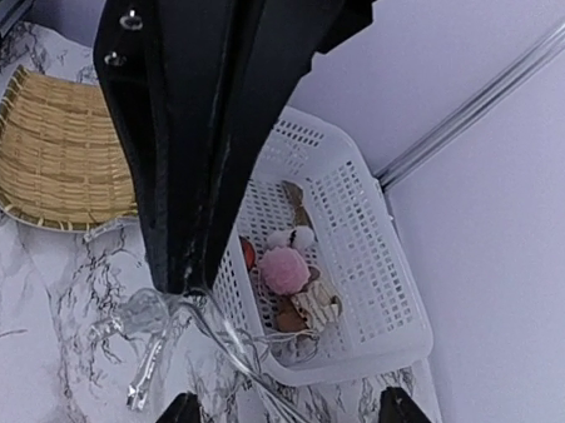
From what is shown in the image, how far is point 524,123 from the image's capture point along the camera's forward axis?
2.121 ft

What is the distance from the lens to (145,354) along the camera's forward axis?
37.2 cm

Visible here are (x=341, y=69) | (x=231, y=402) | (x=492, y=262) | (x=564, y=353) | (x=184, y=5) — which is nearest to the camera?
(x=184, y=5)

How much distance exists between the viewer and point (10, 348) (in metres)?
0.297

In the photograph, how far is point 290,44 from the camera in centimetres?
8.4

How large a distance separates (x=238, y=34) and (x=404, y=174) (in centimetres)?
81.1

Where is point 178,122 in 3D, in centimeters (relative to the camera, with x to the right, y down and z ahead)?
(-2.0, -1.7, 8.0)

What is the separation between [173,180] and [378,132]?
2.471ft

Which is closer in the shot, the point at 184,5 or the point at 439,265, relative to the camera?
the point at 184,5

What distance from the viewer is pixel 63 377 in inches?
12.38

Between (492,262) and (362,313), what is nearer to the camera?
(362,313)

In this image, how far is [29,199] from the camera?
1.191 ft

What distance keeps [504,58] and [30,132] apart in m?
0.735

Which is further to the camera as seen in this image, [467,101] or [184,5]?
[467,101]

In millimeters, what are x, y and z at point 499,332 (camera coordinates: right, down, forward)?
(324, 184, 577)

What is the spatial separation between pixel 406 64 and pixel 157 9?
677 millimetres

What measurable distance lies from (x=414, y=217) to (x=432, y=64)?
289 millimetres

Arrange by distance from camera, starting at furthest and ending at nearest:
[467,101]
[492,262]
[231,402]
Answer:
[467,101] > [492,262] > [231,402]

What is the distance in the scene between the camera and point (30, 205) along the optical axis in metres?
0.356

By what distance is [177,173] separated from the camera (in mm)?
83

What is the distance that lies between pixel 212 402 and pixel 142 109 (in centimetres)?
35.3

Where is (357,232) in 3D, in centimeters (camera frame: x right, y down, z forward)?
(10.4, 2.9, 59.3)

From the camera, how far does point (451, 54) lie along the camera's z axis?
2.156 ft
